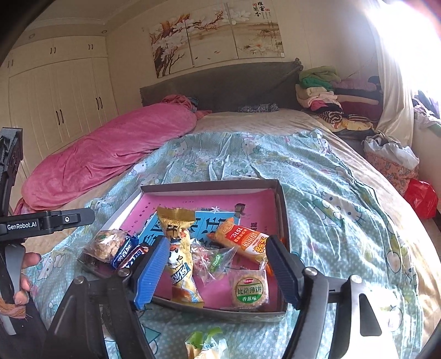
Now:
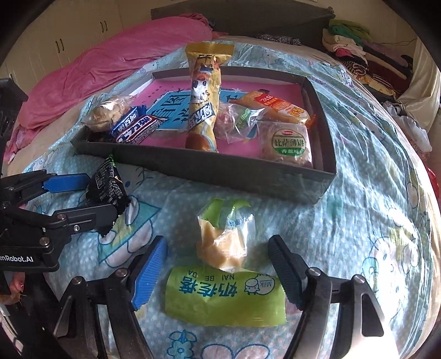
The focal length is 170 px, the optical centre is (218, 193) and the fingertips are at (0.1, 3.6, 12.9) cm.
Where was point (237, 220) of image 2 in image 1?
[212, 344]
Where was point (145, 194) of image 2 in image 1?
[148, 323]
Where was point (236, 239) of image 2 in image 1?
[210, 356]
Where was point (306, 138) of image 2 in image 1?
[264, 282]
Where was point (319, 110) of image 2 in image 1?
[286, 229]
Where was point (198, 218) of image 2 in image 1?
[186, 343]
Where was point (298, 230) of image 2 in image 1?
[265, 343]
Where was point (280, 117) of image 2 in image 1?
[247, 256]
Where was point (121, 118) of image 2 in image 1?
[118, 250]
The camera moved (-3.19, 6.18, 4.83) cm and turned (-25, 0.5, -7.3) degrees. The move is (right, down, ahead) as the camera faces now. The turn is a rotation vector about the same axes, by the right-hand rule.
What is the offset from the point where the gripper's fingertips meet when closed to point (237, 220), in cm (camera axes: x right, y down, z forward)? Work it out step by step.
Match in image 1: (212, 344)
Lens distortion: too large to triangulate
Depth ~ 11.1 cm
Right of the camera = (x - centre x) * depth / focal length = (237 - 218) * 11.1 / 170 = 1.2 cm
Down from the camera = (y - centre y) * depth / focal length = (220 - 193) * 11.1 / 170 = 1.8 cm
From the fingertips = (right, down, depth) - fingertips = (1.2, 1.8, 11.1) - (0.1, 3.6, 12.9) = (1.1, -1.8, -1.8) cm
Between the fingers? no
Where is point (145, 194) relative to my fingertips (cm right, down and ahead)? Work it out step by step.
Match in image 1: (148, 323)
Lens distortion: too large to triangulate
Depth ~ 13.5 cm
Right of the camera ~ -6.2 cm
Down from the camera ~ 0.1 cm
From the fingertips = (right, down, depth) - fingertips = (-6.2, 0.1, 13.5) - (0.1, 3.6, 12.9) = (-6.3, -3.5, 0.6) cm
Between the fingers? no
